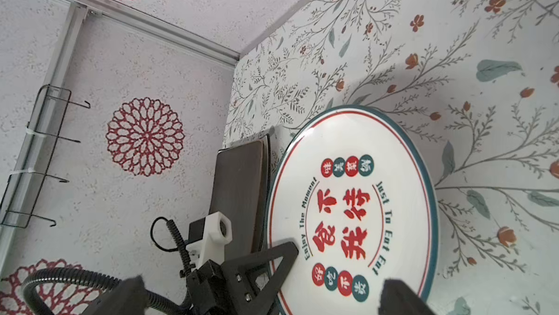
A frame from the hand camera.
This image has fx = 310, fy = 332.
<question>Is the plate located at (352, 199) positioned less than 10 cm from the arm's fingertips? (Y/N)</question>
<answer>N</answer>
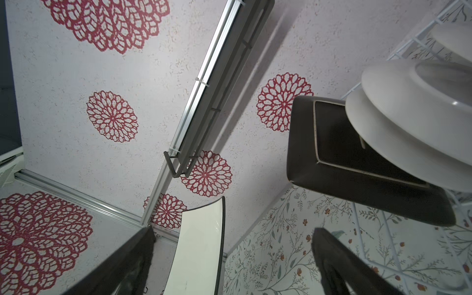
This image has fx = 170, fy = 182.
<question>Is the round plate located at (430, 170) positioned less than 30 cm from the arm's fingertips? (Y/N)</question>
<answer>Y</answer>
